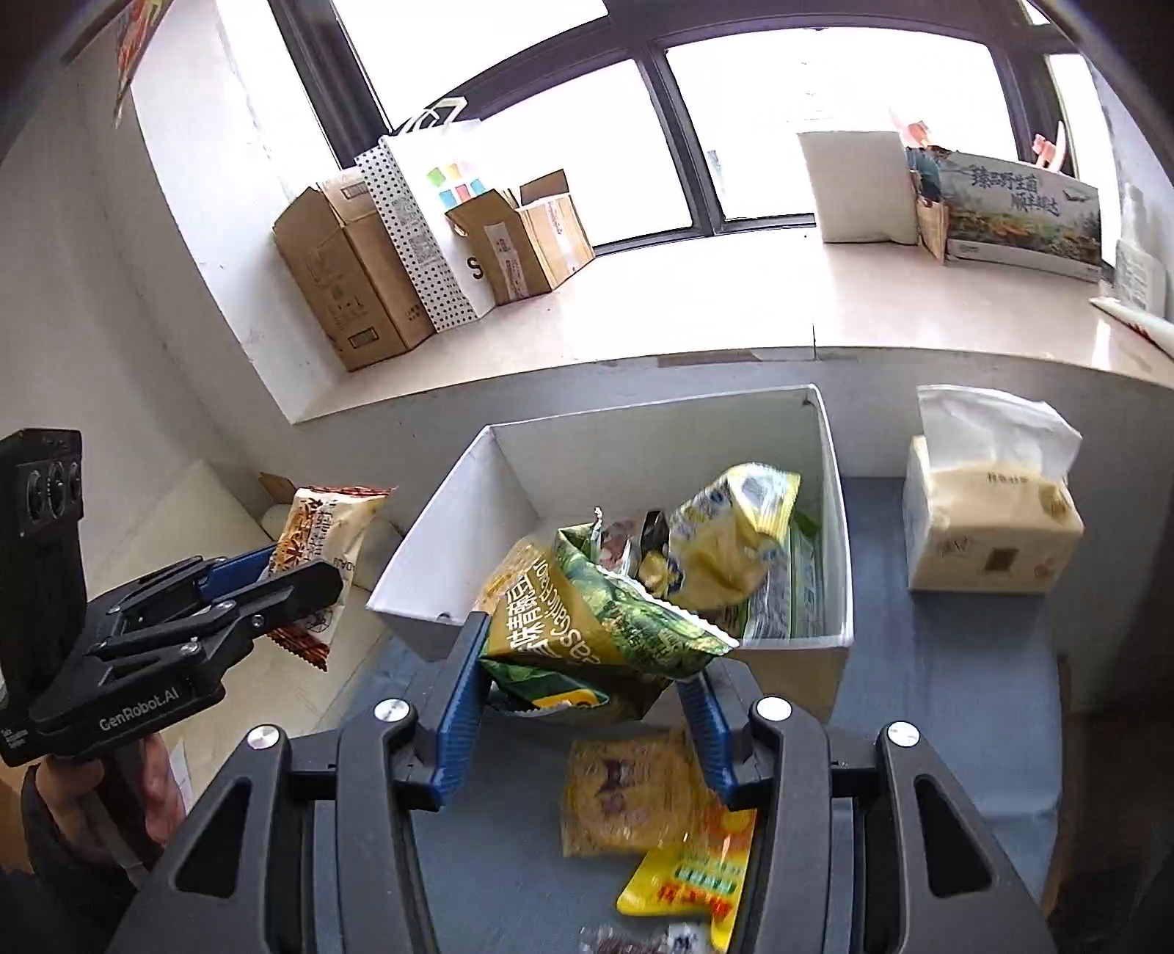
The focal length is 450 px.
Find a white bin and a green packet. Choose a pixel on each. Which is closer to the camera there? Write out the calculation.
White bin: pixel (540, 475), depth: about 43.0 cm
Green packet: pixel (577, 630), depth: about 8.8 cm
Depths: 8.8 < 43.0
Closer to the camera: green packet
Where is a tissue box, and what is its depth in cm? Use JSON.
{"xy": [955, 528], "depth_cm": 21.0}
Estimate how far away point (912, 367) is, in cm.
27.4
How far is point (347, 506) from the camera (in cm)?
16.9
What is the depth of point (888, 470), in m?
0.345
